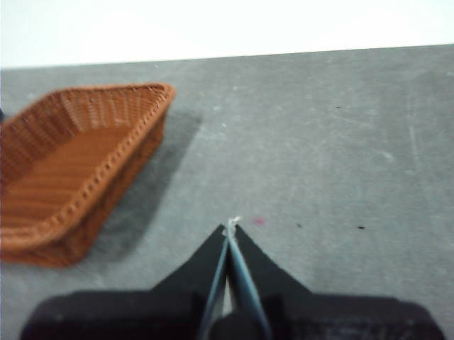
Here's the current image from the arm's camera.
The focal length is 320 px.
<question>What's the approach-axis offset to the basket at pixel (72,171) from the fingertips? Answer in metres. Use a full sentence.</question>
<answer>For the fingertips to be even with the basket at pixel (72,171), the arm must advance 0.264 metres.</answer>
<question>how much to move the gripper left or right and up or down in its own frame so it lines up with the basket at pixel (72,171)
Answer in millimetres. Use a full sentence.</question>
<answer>In the gripper's frame, pointing the fingers straight at the basket at pixel (72,171) calls for a shift of 198 millimetres to the left and 73 millimetres down.</answer>
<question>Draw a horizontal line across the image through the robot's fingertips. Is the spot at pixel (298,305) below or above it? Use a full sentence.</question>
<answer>The spot at pixel (298,305) appears below the robot's fingertips in the image.</answer>
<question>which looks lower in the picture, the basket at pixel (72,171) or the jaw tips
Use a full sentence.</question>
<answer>The jaw tips are lower in the picture.</answer>
